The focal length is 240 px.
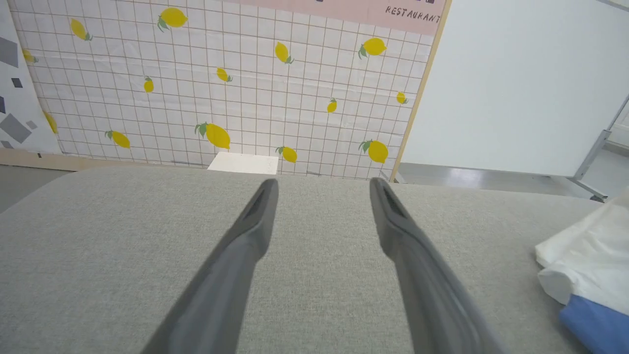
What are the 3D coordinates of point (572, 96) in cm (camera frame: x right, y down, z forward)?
(121.3, -33.8, 105.8)

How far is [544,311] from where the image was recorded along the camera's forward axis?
221 mm

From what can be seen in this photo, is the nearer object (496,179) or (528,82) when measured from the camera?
(528,82)

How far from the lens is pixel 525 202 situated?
42.3cm

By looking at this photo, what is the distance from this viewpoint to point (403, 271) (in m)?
0.082

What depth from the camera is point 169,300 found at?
0.196 meters

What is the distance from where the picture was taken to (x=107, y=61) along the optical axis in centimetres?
72.0

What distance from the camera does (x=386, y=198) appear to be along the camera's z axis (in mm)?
107

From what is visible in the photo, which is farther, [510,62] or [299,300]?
[510,62]

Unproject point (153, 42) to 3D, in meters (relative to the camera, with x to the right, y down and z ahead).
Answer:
(-0.477, -0.380, 0.703)

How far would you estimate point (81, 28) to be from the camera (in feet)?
2.189

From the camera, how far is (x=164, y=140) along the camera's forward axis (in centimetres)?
86.9

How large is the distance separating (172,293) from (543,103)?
1.524 metres

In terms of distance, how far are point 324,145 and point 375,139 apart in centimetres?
19.2

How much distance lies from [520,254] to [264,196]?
34.8 centimetres

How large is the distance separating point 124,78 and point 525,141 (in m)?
1.719

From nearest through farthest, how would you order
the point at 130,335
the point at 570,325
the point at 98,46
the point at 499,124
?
the point at 130,335, the point at 570,325, the point at 98,46, the point at 499,124
